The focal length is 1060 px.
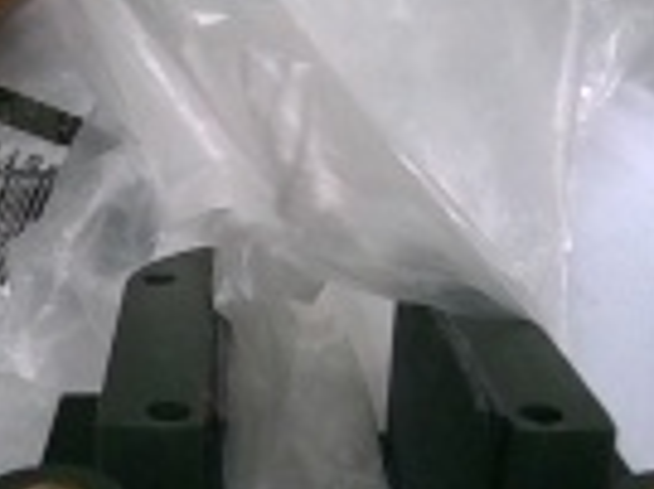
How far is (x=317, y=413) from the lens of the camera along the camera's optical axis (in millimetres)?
95

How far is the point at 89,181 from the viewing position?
0.342 ft

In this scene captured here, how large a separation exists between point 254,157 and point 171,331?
0.090 feet

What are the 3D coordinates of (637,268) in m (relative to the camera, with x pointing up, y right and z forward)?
(-0.003, 0.035, 0.126)

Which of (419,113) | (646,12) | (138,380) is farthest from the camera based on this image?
(646,12)

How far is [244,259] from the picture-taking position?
0.099m

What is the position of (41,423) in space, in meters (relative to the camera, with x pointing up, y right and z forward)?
(-0.016, -0.026, 0.093)

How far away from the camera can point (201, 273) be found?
93mm

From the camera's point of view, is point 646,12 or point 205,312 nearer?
point 205,312

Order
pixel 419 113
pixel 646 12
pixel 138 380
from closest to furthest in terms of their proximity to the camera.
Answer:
pixel 138 380
pixel 419 113
pixel 646 12

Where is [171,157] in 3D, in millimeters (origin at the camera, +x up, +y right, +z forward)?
(9, -16, 106)

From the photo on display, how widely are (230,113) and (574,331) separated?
4.5cm

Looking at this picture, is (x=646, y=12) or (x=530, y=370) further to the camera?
(x=646, y=12)

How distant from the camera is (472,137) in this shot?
0.362 feet

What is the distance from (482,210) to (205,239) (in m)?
0.027

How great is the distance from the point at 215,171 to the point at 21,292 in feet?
0.074

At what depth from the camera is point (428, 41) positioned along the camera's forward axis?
0.118 m

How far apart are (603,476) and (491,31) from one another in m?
0.061

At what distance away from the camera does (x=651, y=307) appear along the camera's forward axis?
124 millimetres

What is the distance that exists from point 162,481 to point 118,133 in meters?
0.047

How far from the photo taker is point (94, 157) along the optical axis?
106 mm

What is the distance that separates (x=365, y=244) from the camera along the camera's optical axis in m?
0.097
